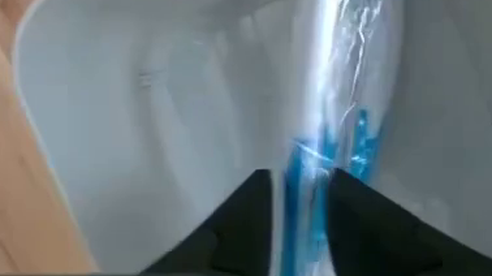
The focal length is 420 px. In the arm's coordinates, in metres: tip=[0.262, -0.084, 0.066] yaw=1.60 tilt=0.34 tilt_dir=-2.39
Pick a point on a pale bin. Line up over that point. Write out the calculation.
Pale bin: at (100, 138)
Where the gripper would land: (327, 135)
Offset right in the picture ≈ -0.072 m
Offset up in the picture ≈ 0.005 m
Picture right, in the arm's axes = (cos(yaw), sin(yaw)) = (cos(1.60), sin(1.60)) = (-0.029, 1.000)
Picture up, in the arm's axes = (-sin(yaw), cos(yaw)) = (-1.000, -0.029)
Move = offset right × picture right + offset up × picture up = -0.072 × (-0.029, 1.000) + 0.005 × (-1.000, -0.029) = (-0.003, -0.072) m
New position = tip + move = (0.262, -0.084) + (-0.003, -0.072) = (0.259, -0.156) m
Distance to move = √((-0.003)² + (-0.072)²) = 0.072 m
Lined up before the move (within 0.02 m)? 0.072 ≥ 0.02, so no
